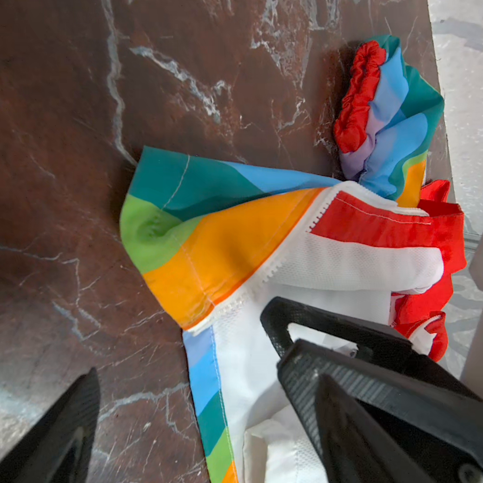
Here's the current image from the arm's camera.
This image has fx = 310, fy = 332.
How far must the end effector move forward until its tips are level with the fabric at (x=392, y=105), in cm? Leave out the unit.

19.7

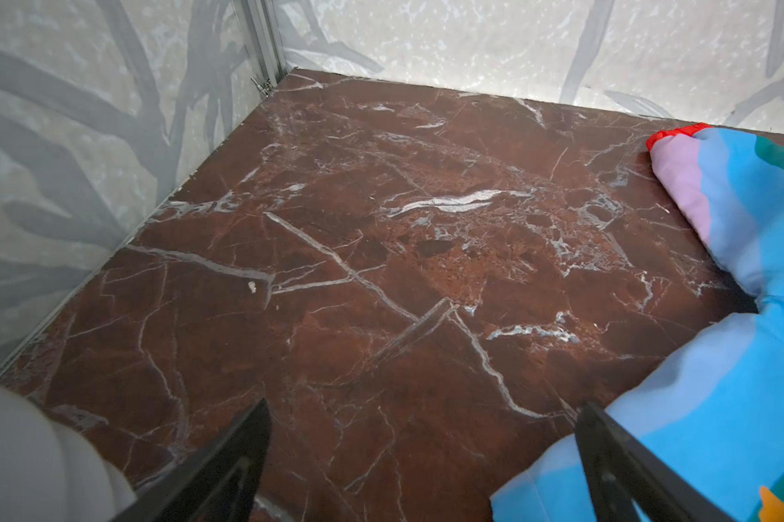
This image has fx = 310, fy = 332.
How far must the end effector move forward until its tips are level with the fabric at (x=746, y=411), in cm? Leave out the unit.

3.7

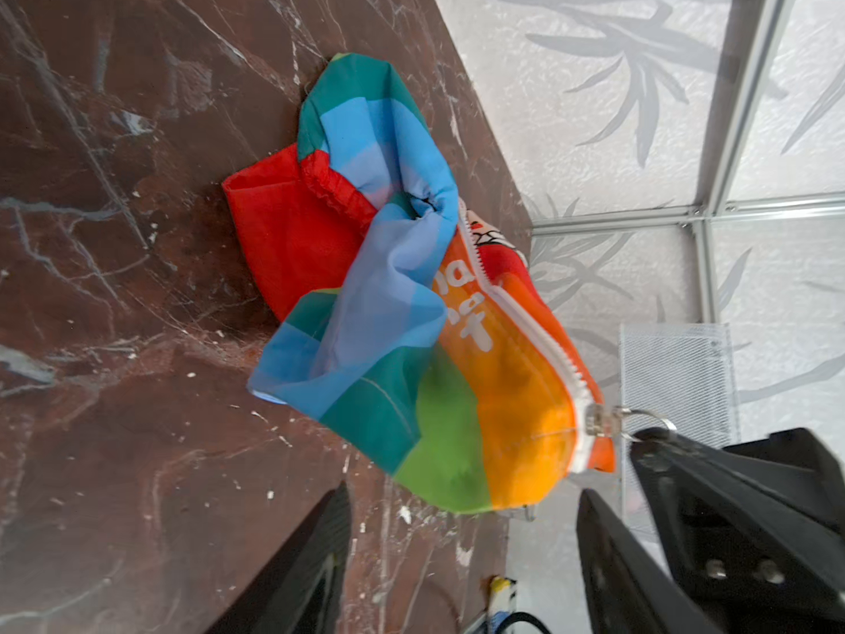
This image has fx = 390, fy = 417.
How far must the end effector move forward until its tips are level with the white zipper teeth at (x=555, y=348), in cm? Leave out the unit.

7.0

